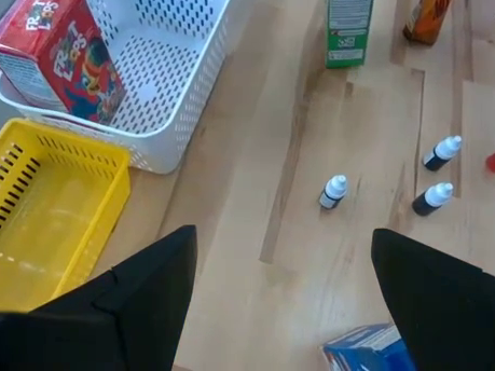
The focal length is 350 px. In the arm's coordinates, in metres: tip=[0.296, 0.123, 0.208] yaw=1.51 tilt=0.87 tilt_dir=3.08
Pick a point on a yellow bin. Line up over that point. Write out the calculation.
Yellow bin: pixel (25, 208)
Going straight down, the gripper lands at: (267, 327)
Gap right in the image ~ -0.218 m
Gap up in the image ~ 0.096 m
Image right, in the arm's axes = (cos(yaw), sin(yaw)) = (cos(1.51), sin(1.51)) = (0.061, 0.998)
Image up, in the arm's axes = (-sin(yaw), cos(yaw)) = (-0.998, 0.061)
Move = gap right * image right + gap up * image up = -0.218 * (0.061, 0.998) + 0.096 * (-0.998, 0.061) = (-0.109, -0.212) m
Goal = tip + move = (0.296, 0.123) + (-0.109, -0.212) = (0.187, -0.089) m
Length of the move = sqrt((-0.109)**2 + (-0.212)**2) = 0.238 m
Lined up already (within 0.02 m)? 0.238 >= 0.02, so no
